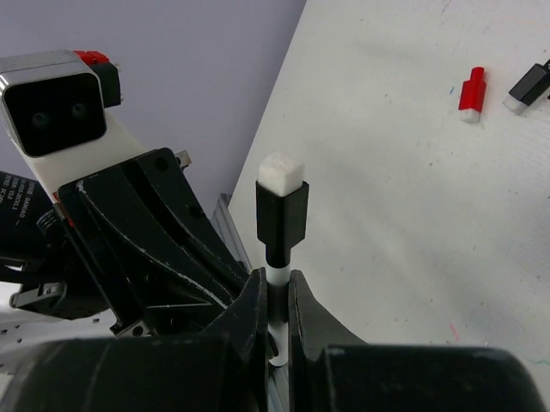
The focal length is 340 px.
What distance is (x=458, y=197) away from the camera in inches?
10.36

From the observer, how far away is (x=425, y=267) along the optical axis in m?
0.28

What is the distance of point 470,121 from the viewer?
263 millimetres

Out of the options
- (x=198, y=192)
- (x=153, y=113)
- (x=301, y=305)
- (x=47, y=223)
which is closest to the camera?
(x=301, y=305)

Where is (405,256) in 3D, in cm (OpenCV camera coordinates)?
(10.9, 4.0, 29.8)

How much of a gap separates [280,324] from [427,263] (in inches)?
7.52

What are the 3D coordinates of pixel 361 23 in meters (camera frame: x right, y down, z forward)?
(0.096, -0.228, 0.406)

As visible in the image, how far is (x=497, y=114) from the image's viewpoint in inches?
9.70

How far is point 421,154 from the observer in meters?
0.30

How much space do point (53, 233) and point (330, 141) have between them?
31.0 cm

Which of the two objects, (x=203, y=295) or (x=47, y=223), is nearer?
(x=203, y=295)

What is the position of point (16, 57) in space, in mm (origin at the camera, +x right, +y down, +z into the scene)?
(-122, -71, 154)

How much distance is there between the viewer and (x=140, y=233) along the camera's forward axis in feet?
0.54

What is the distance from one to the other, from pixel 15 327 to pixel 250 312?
0.43 metres

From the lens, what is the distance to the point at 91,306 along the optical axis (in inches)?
10.92

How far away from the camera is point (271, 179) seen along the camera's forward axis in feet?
0.31

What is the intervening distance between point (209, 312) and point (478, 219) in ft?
0.67

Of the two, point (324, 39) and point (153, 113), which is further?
point (153, 113)

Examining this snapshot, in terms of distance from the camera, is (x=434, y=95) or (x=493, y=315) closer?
(x=493, y=315)

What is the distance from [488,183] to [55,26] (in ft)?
1.92

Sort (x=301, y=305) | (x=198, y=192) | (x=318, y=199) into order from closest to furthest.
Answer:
1. (x=301, y=305)
2. (x=318, y=199)
3. (x=198, y=192)

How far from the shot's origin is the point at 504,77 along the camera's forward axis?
24.6 centimetres

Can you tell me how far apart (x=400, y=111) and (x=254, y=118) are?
37.9cm
